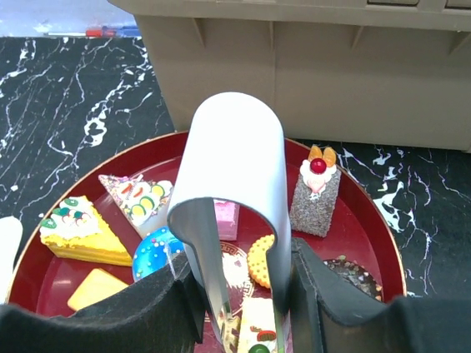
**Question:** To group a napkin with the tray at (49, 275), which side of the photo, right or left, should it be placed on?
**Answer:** Left.

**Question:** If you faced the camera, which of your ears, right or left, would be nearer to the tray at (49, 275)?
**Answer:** Right.

